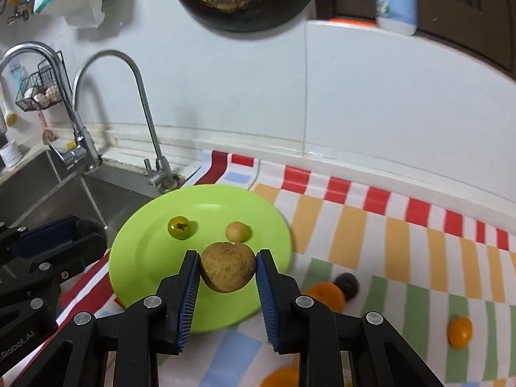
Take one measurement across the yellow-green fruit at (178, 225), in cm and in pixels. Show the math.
True size ≈ 3.0 cm
Endpoints: (177, 216), (180, 239)
Apparent size = √((180 - 177)² + (239 - 216)²) = 23 px
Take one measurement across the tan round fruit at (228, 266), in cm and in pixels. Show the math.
True size ≈ 2.5 cm
Endpoints: (228, 242), (228, 292)
Apparent size = 292 - 242 = 50 px
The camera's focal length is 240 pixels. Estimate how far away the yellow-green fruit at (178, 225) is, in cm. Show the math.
Distance = focal length · true size / apparent size = 240 · 3.0 / 23 = 31.3 cm
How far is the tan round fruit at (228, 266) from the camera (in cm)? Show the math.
Distance = focal length · true size / apparent size = 240 · 2.5 / 50 = 12.0 cm
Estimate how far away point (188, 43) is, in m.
0.335
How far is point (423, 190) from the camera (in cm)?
27.1
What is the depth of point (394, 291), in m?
0.203
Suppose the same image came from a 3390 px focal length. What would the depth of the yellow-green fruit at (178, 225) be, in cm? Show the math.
Distance = focal length · true size / apparent size = 3390 · 3.0 / 23 = 442.2 cm
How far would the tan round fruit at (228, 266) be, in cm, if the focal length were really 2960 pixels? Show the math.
Distance = focal length · true size / apparent size = 2960 · 2.5 / 50 = 148.0 cm
